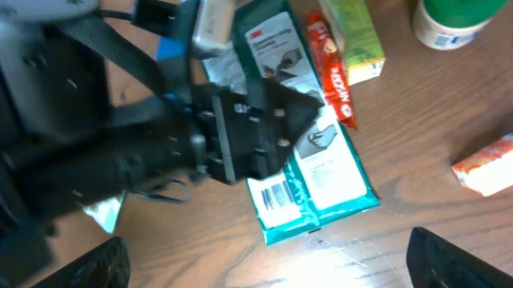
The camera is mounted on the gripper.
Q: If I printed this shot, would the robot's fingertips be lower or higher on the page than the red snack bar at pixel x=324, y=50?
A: Lower.
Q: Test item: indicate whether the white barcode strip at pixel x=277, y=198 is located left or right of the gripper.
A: right
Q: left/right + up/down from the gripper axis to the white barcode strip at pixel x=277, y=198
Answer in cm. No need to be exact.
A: right by 2, down by 14
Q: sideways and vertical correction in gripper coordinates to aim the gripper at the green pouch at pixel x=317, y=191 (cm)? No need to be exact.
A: right by 6, down by 12
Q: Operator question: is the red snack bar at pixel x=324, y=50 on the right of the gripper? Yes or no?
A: Yes.
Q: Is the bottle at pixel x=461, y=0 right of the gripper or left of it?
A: right
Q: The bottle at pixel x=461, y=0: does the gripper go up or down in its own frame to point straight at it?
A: up
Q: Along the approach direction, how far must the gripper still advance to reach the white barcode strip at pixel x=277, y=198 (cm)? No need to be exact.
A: 24
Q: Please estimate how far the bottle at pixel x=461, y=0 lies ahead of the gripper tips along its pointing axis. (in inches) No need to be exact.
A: 8
